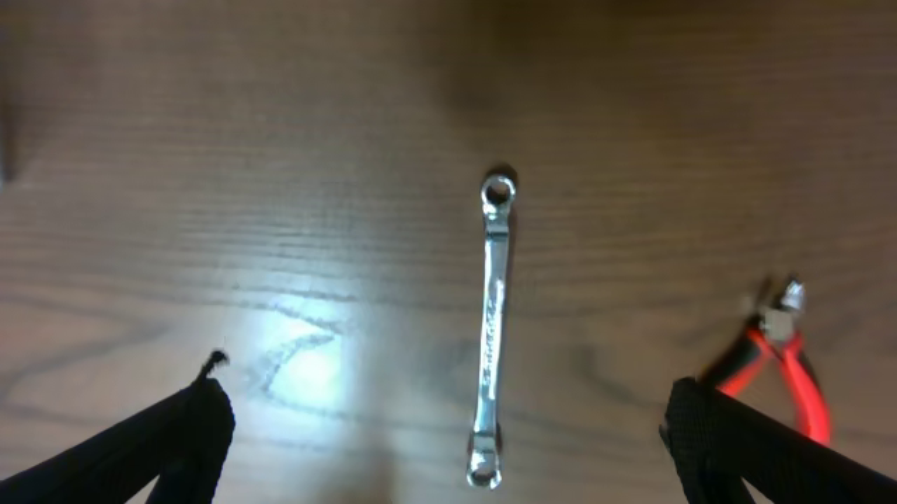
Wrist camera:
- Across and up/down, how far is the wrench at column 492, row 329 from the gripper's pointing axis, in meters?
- 0.023m to the right / 0.057m down
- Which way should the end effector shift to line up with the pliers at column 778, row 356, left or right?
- right
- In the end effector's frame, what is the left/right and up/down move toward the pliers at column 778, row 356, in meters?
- 0.168m to the right / 0.072m down
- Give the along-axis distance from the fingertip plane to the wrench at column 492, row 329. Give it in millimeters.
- 116mm
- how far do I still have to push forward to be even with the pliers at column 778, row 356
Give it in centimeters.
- 11.4cm
